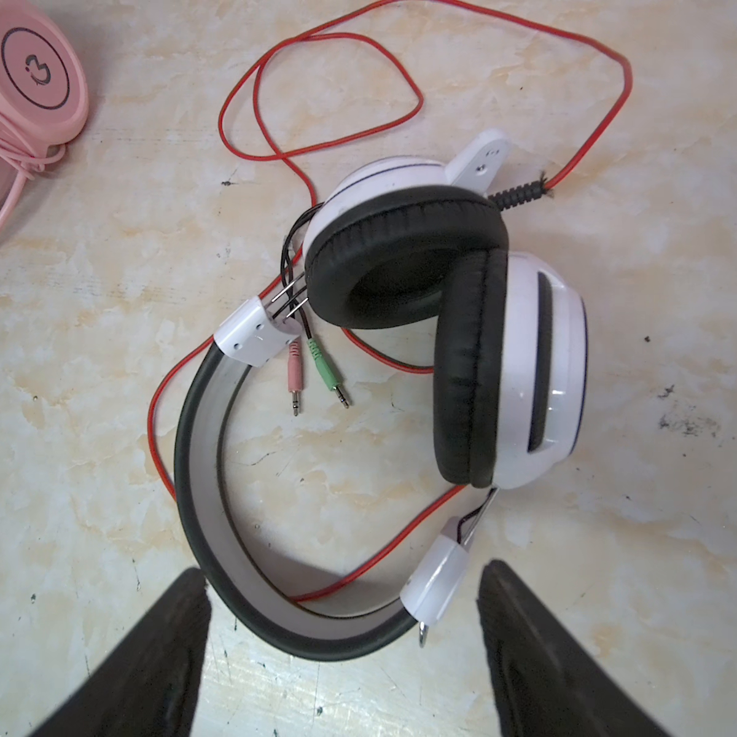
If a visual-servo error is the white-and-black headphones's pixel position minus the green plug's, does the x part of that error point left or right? Right
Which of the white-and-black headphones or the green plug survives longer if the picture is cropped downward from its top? The green plug
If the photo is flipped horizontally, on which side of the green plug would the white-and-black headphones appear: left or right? Left
